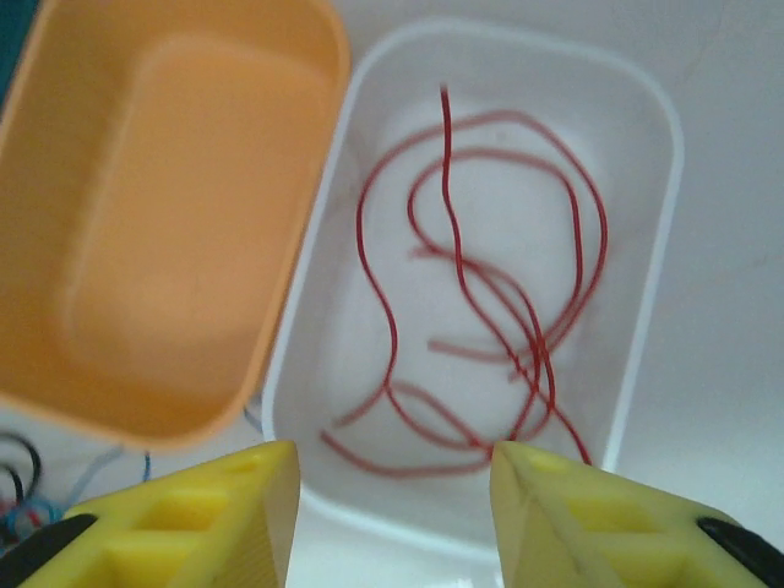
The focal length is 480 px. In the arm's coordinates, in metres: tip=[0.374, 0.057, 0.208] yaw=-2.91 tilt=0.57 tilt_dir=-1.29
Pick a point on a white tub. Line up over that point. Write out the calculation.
White tub: pixel (597, 101)
Spot straight below the gripper: (405, 386)
Offset right in the image ≈ 0.100 m
Offset up in the image ≈ 0.150 m
Image right, in the arm's axes = (cos(yaw), sin(yaw)) = (cos(-2.91), sin(-2.91)) = (-0.973, -0.230)
Image up, in the arm's axes = (-sin(yaw), cos(yaw)) = (0.230, -0.973)
Move = offset right × image right + offset up × image up = 0.100 × (-0.973, -0.230) + 0.150 × (0.230, -0.973) = (-0.063, -0.169) m
Target = tip + move = (0.374, 0.057) + (-0.063, -0.169) = (0.311, -0.112) m
Distance to move = √((-0.063)² + (-0.169)²) = 0.180 m
Lined up already (within 0.02 m)? 0.180 ≥ 0.02, so no
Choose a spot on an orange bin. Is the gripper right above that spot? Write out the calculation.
Orange bin: pixel (167, 125)
Spot straight below the gripper: (405, 386)
Offset right in the image ≈ -0.148 m
Offset up in the image ≈ 0.159 m
Image right, in the arm's axes = (cos(yaw), sin(yaw)) = (cos(-2.91), sin(-2.91)) = (-0.973, -0.230)
Image up, in the arm's axes = (-sin(yaw), cos(yaw)) = (0.230, -0.973)
Move = offset right × image right + offset up × image up = -0.148 × (-0.973, -0.230) + 0.159 × (0.230, -0.973) = (0.181, -0.121) m
Target = tip + move = (0.374, 0.057) + (0.181, -0.121) = (0.555, -0.064) m
Distance to move = √(0.181² + (-0.121)²) = 0.218 m
Lined up (within 0.02 m)? 0.218 ≥ 0.02, so no
